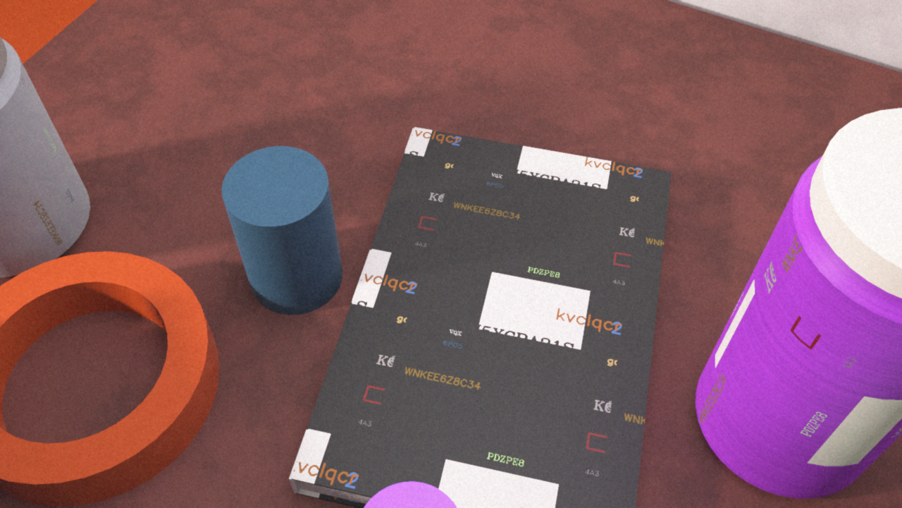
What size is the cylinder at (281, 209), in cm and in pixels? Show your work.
Physical size: about 7.8 cm
Edges: (263, 148), (313, 310)
Apparent size = sqrt((313 - 263)^2 + (310 - 148)^2) = 170 px
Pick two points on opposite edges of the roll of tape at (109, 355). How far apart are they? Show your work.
Physical size: about 10.9 cm
Edges: (109, 252), (109, 497)
Apparent size = 497 - 252 = 245 px
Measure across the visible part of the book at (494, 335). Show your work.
Physical size: about 13.3 cm
Edges: (348, 310), (650, 363)
Apparent size = sqrt((650 - 348)^2 + (363 - 310)^2) = 307 px
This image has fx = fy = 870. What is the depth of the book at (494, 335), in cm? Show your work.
Depth = focal length * physical size / apparent size = 870 * 13.3 / 307 = 37.7 cm
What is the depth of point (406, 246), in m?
0.407
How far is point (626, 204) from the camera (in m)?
0.423
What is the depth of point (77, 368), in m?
0.386
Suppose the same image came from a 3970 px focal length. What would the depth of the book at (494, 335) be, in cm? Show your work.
Depth = focal length * physical size / apparent size = 3970 * 13.3 / 307 = 172.0 cm
